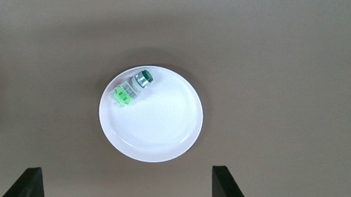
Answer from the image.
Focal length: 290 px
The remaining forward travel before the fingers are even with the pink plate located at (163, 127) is 351 mm.
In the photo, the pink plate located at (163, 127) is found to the right of the gripper.
